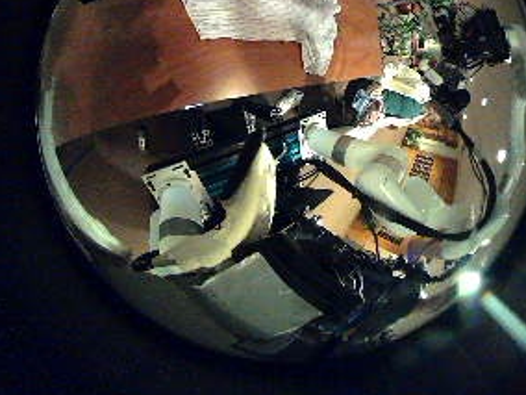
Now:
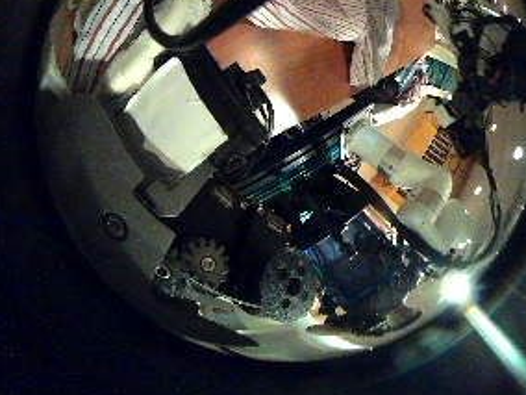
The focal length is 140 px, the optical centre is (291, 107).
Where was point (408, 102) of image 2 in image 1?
[367, 125]
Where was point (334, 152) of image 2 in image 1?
[294, 150]
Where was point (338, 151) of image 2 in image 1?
[297, 148]
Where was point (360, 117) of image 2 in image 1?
[314, 120]
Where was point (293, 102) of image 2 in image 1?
[257, 76]
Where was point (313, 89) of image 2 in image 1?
[271, 72]
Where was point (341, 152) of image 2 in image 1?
[301, 152]
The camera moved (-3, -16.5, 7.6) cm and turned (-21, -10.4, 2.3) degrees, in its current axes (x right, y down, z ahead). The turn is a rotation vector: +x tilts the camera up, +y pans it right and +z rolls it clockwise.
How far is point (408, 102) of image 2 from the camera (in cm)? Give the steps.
Same point in image 1: (367, 125)
Lens distortion: too large to triangulate
Estimated depth ≈ 62.8 cm
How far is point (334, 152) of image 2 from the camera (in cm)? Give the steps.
Same point in image 1: (294, 150)
Lens distortion: small
Corrected for the turn = (294, 150) rotated by (21, 10.4, -2.3) degrees = (320, 97)
Shift in y = 97 − 152 = -55 px
Pixels from centre = 97 − 107 = -10 px
Depth = (focal length × move down − pixels from centre × move ahead) / shift = (140 × (-16.5) − (-10) × 7.6) / (-55) = (-2310 − (-76)) / (-55) = -2234 / (-55) = 40.6 cm
